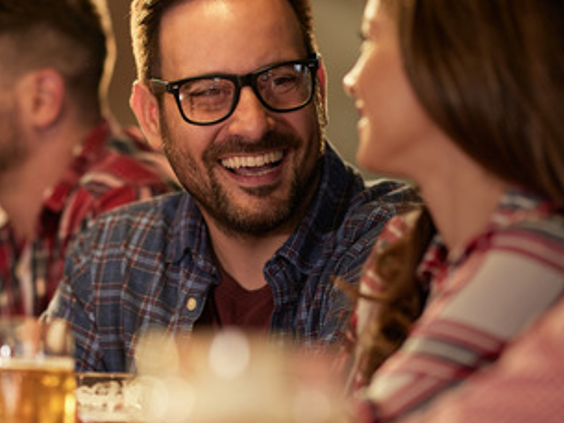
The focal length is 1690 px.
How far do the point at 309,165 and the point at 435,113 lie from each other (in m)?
0.98

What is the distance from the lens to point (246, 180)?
2.65 m

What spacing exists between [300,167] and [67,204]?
2.68ft

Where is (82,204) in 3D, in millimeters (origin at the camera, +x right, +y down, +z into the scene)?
(-389, -14, 3287)

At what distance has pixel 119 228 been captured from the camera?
283cm

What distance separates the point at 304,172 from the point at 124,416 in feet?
3.60

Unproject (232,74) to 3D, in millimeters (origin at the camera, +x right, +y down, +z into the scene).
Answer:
(-79, -218, 2683)

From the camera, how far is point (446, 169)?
5.70ft

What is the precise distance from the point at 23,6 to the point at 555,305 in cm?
246

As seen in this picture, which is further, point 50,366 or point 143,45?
point 143,45

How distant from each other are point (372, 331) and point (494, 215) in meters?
0.25

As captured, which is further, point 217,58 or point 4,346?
point 217,58

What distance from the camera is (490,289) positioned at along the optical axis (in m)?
1.56

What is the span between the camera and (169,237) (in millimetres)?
2776

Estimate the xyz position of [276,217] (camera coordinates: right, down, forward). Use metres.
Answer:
(-0.01, 0.01, 2.66)

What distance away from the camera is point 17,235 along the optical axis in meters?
3.85

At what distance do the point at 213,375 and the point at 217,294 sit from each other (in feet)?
5.87

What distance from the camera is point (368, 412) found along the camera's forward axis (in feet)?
5.05

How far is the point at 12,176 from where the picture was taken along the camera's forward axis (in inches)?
150

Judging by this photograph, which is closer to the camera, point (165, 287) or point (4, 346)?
point (4, 346)

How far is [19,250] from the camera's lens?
3.82 m

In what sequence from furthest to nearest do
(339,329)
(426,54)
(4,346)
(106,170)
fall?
(106,170) > (339,329) > (426,54) > (4,346)

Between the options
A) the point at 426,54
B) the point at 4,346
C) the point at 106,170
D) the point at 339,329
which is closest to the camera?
the point at 4,346
